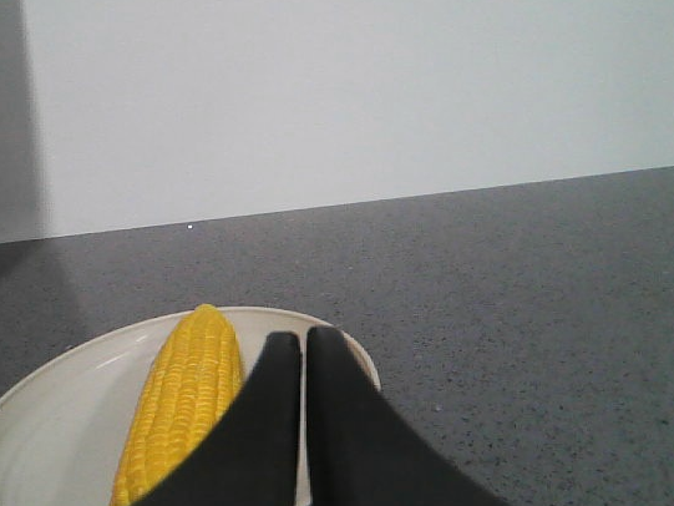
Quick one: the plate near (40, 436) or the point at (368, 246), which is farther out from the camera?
It would be the point at (368, 246).
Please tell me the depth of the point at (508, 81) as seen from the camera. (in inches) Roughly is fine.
Approximately 25 in.
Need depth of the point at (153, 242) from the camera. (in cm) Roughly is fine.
Close to 58 cm.
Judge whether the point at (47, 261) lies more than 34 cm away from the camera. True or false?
True.
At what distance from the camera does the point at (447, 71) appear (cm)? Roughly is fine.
The depth is 63 cm.
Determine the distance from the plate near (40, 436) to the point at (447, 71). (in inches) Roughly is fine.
20 in or so.
